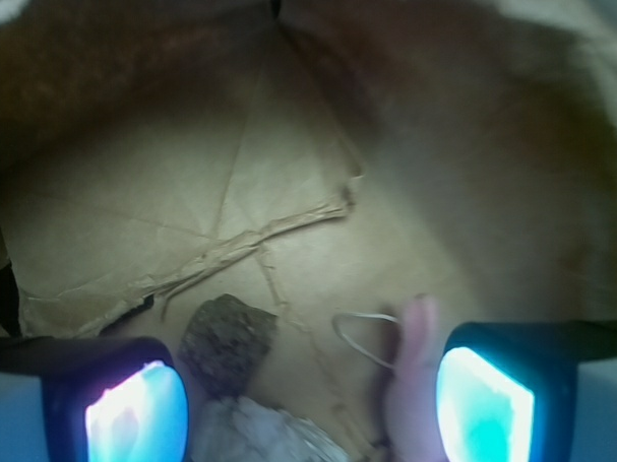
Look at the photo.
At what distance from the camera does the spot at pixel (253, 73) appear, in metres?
0.154

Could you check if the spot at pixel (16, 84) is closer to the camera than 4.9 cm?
No.

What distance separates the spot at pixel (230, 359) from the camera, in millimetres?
115

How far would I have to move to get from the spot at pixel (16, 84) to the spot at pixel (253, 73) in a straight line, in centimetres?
9.8

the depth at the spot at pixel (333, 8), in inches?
4.9

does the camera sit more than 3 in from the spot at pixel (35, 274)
Yes.

